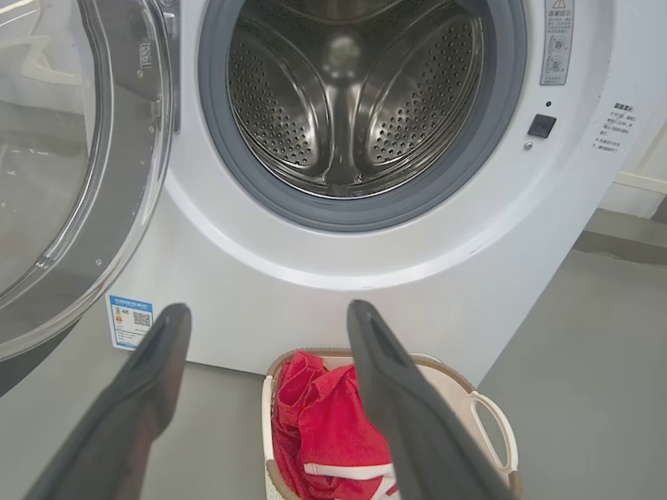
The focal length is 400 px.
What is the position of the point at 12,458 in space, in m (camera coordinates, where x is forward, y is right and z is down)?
(0.468, -0.451, 0.296)

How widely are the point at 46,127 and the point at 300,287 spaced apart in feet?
1.226

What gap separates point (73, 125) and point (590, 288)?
1.427 metres

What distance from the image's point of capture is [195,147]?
49.2cm

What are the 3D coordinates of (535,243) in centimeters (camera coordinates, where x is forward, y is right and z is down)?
(54.5, 25.5, -0.7)

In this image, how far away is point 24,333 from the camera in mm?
226

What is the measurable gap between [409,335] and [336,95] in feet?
1.655

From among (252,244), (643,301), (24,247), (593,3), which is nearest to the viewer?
(24,247)

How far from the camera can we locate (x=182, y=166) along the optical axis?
1.642 ft

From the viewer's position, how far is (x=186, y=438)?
56.7 cm

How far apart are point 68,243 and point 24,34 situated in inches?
6.51

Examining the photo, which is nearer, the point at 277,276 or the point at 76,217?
the point at 76,217

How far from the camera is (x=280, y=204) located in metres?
0.537

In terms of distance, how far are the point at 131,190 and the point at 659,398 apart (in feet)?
3.718

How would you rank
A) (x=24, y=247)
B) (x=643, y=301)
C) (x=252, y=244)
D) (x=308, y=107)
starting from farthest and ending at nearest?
(x=643, y=301) > (x=308, y=107) > (x=252, y=244) > (x=24, y=247)

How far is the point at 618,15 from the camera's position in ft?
1.389

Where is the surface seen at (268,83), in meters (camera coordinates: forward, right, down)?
(0.819, -0.132, -0.340)

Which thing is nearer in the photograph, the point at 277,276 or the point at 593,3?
the point at 593,3

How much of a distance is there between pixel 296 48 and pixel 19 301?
696 millimetres

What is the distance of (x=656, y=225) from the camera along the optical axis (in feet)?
5.753

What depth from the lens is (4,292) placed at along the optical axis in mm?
274

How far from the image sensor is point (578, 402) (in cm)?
85.5
